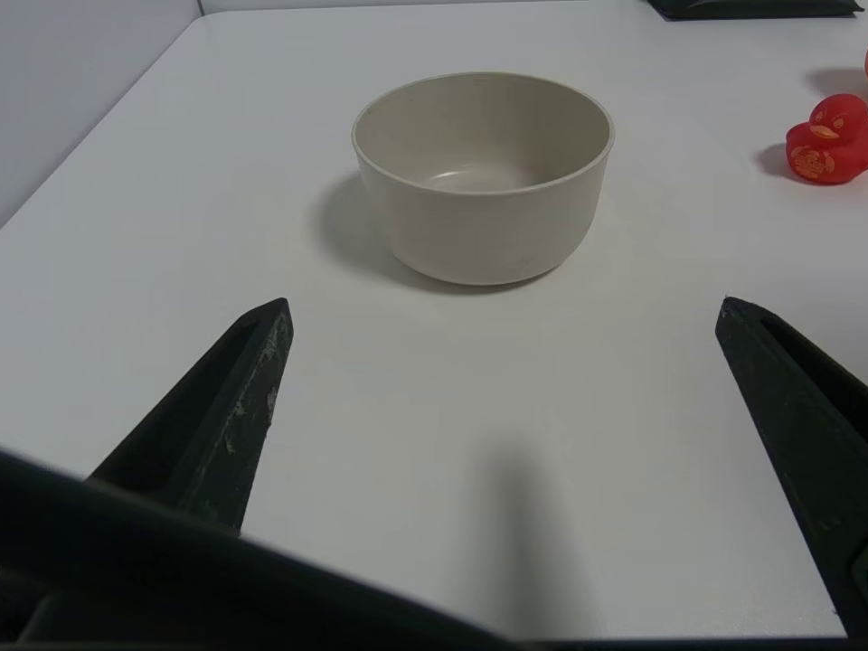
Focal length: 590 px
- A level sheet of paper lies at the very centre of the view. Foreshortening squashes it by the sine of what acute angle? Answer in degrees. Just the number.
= 46
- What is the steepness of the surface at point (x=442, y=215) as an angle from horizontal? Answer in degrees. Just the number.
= 85
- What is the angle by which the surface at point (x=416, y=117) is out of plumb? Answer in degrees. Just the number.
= 10
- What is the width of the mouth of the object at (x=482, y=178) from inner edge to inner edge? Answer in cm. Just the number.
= 10.5
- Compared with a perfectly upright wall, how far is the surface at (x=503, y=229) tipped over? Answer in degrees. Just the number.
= 6
